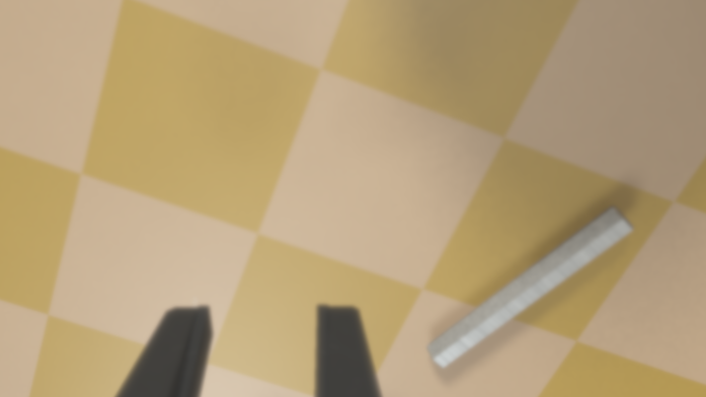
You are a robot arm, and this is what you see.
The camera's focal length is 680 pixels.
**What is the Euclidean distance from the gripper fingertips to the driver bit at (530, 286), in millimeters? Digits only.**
45

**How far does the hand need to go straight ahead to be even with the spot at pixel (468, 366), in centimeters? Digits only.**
1.9

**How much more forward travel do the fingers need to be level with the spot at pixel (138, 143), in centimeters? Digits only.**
2.3

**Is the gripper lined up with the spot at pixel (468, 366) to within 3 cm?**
nope

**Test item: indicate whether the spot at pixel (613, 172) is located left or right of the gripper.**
right

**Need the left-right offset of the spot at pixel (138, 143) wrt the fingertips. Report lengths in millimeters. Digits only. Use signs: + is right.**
-21

